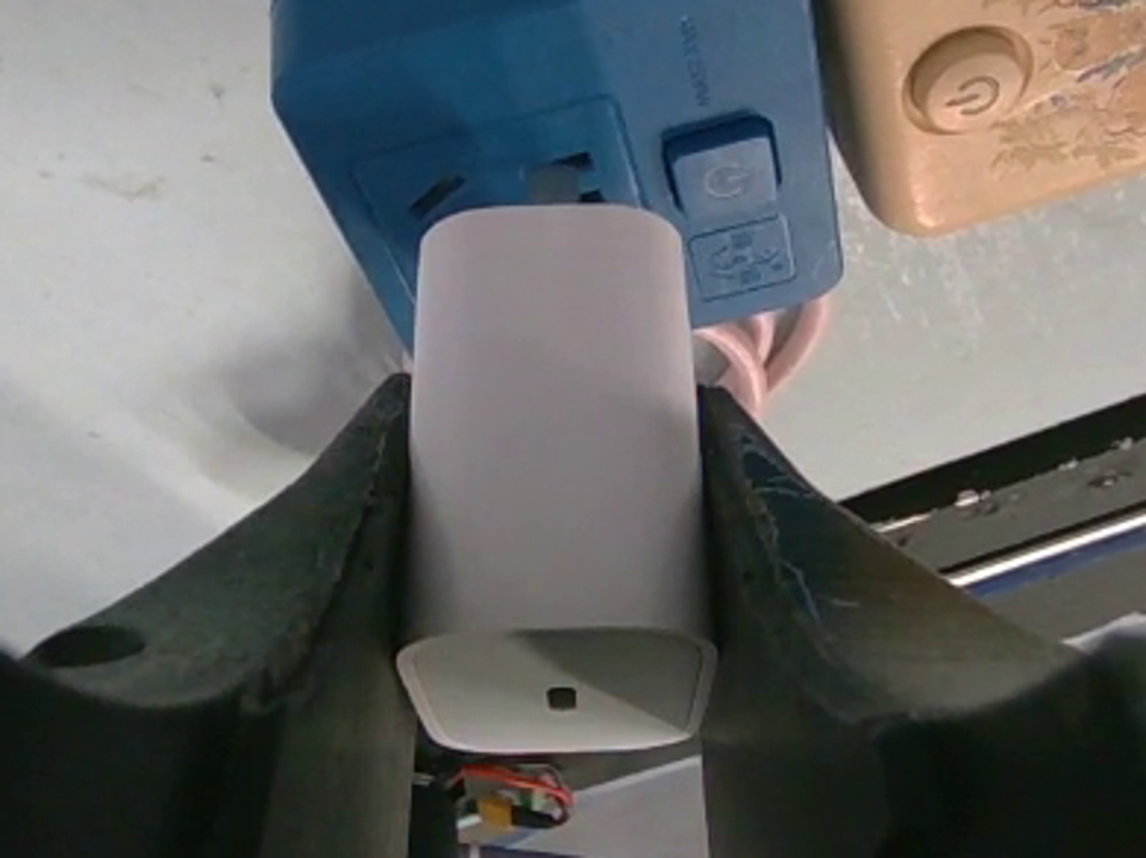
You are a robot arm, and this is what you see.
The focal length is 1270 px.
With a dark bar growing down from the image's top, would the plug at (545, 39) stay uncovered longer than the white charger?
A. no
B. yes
A.
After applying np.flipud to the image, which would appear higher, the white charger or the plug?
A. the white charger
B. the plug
A.
